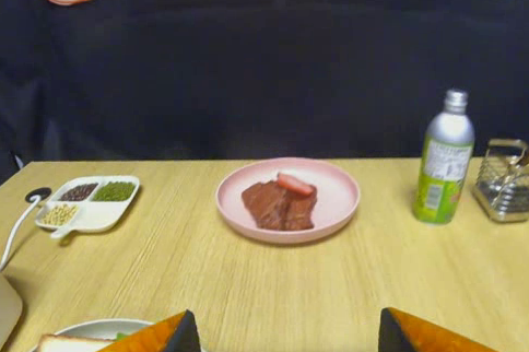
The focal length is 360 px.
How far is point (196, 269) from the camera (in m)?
0.40
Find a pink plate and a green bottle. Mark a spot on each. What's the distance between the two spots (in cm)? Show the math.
Pink plate: pixel (339, 192), depth: about 53.7 cm
Green bottle: pixel (446, 156), depth: about 40.8 cm
Offset in the image plane: about 12.9 cm
Depth offset = 53.7 - 40.8 = 12.9 cm
Total distance = sqrt(offset in the image plane^2 + depth offset^2) = sqrt(12.9^2 + 12.9^2) = 18.2 cm
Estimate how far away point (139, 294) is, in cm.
35.2
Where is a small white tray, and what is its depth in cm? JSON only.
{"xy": [96, 216], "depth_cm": 47.3}
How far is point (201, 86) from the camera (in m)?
0.72
